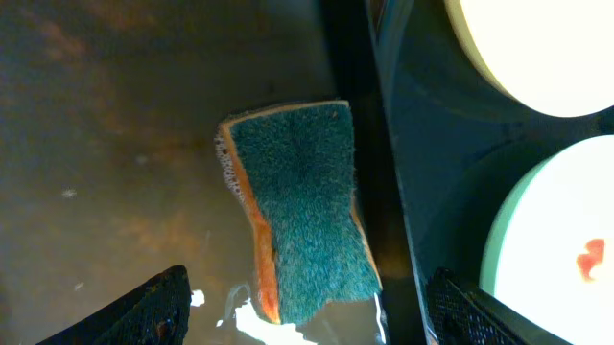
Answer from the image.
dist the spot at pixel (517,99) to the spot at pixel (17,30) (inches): 9
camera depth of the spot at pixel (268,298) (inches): 5
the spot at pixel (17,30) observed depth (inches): 5
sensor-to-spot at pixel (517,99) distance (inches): 6
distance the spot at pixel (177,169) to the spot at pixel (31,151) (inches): 2
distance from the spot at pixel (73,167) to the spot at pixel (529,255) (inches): 9
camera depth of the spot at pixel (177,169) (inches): 5
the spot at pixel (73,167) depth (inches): 5
